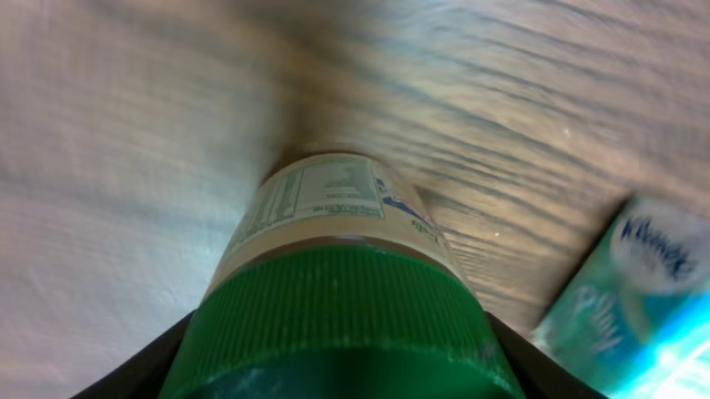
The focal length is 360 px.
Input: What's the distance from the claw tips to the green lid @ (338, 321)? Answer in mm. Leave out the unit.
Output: 44
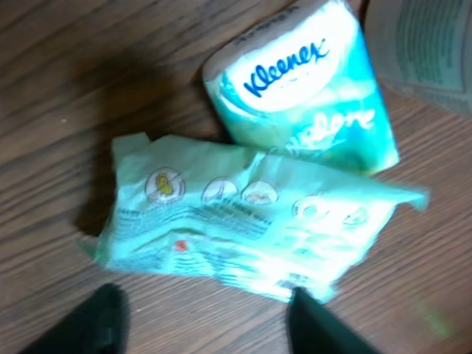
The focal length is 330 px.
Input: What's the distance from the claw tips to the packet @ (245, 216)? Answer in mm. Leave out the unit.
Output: 37
